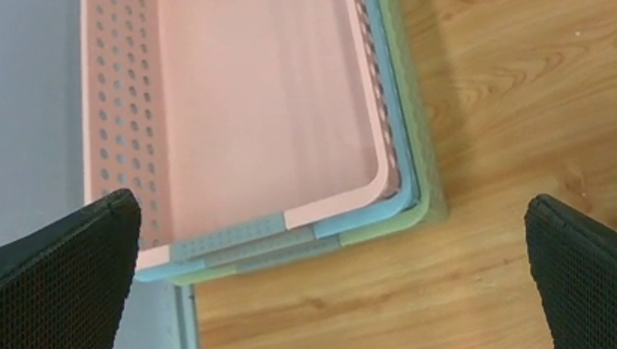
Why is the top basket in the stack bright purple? It isn't purple; it's pink.
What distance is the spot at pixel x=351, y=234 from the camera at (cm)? 41.2 cm
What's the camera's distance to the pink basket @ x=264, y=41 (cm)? 50.0 cm
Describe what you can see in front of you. A stack of plastic baskets in pink, blue and green sits on a surface with a wood-grain look, with the pink one on top and empty. A plain grey-blue area runs along the left side. Two dark, textured gripper fingers show at the lower left and right edges.
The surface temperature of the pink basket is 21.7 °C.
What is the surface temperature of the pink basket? The pink basket's surface temperature is 21.7 °C.
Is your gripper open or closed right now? Your gripper is open, with its two fingers spread wide apart.
